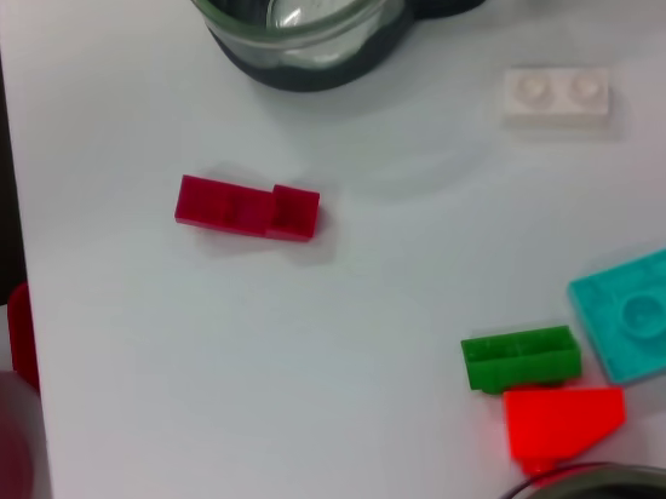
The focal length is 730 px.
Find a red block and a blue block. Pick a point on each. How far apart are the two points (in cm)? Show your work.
Red block: at (553, 425), depth ≈ 21.5 cm
Blue block: at (619, 302), depth ≈ 22.5 cm
Difference in the image plane ≈ 4.3 cm
Depth difference = 22.5 − 21.5 = 1.0 cm
Straight-line distance = √(difference in the image plane² + depth difference²) = √(4.3² + 1.0²) = 4.4 cm
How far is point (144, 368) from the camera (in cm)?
26.3
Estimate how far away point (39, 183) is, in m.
0.292
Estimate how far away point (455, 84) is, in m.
0.259
